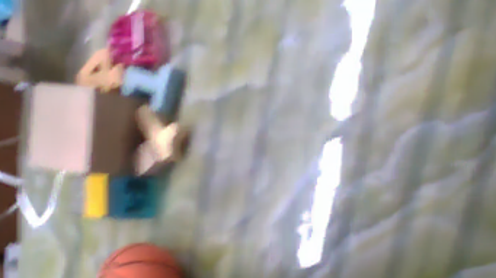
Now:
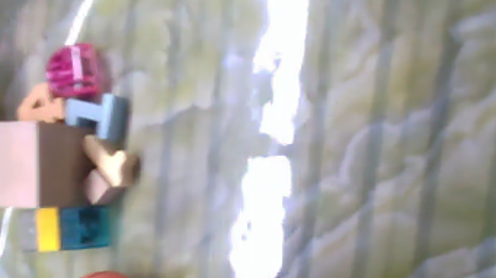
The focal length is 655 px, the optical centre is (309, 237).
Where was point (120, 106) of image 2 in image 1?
[176, 79]
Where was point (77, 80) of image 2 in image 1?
[137, 49]
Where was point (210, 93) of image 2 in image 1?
[265, 73]
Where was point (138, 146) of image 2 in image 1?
[190, 120]
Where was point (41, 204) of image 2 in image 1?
[91, 170]
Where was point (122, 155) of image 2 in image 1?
[174, 127]
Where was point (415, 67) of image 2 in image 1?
[474, 68]
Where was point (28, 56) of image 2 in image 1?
[92, 19]
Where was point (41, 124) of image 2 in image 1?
[97, 92]
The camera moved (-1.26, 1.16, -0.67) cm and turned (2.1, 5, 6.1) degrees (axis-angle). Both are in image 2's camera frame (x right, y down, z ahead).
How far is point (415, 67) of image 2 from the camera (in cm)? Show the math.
Same point in image 1: (474, 68)
Lens distortion: small
Corrected for the turn = (474, 68) rotated by (-2.1, -5, -6.1) degrees = (396, 83)
Disparity in x = 396 - 415 = -19 px
Pixels from centre = 396 - 309 = 87 px
Depth = (focal length * move right - pixels from centre * move ahead) / disparity = (655 * (-1.26) - 87 * (-0.67)) / (-19) = (-825.3 - (-58.29)) / (-19) = -767.01 / (-19) = 40.4 cm
